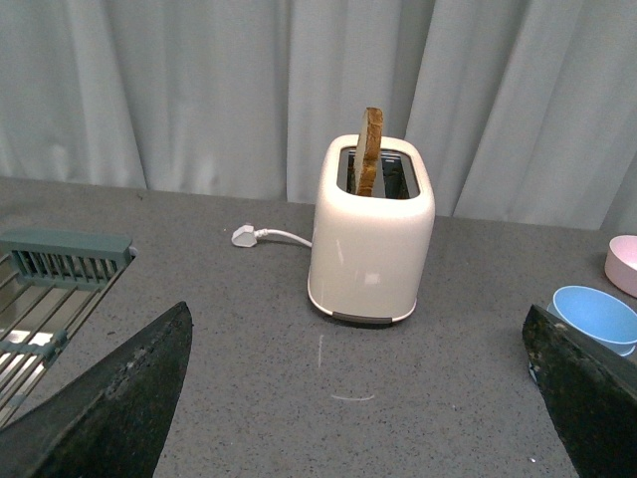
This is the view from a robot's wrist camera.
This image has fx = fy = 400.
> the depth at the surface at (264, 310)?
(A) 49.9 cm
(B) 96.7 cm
A
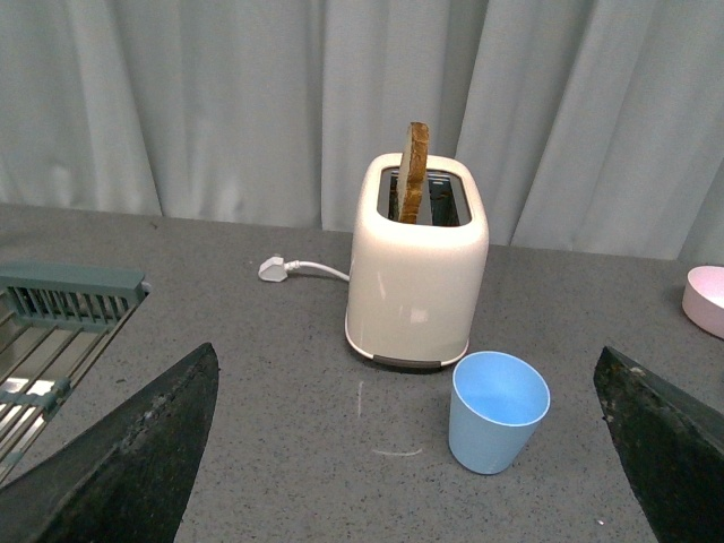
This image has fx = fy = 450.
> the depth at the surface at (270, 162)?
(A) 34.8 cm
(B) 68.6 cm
B
